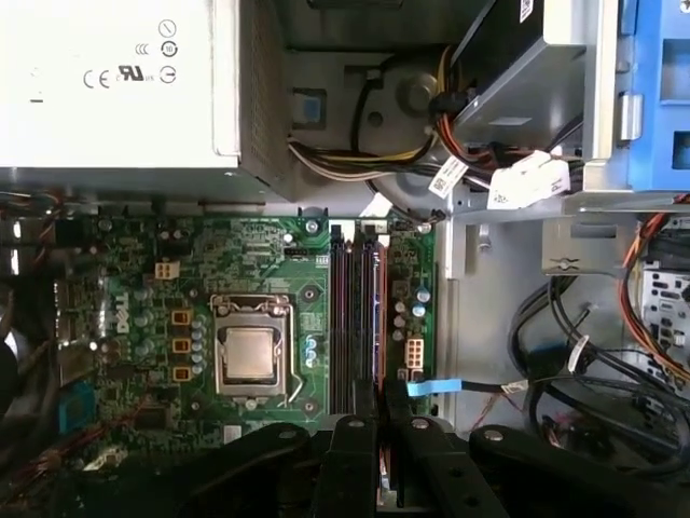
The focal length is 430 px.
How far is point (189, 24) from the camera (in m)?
0.13
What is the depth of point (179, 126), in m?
0.13
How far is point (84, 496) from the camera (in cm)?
23.6
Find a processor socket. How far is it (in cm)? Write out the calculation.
Position in the image: (252, 324)
Opposite edges: (252, 295), (252, 396)
Size in the image = 396 − 295 = 101 px
Real size ≈ 6.6 cm
Depth = focal length × real size ÷ size in the image = 430 × 6.6 ÷ 101 = 28.1 cm
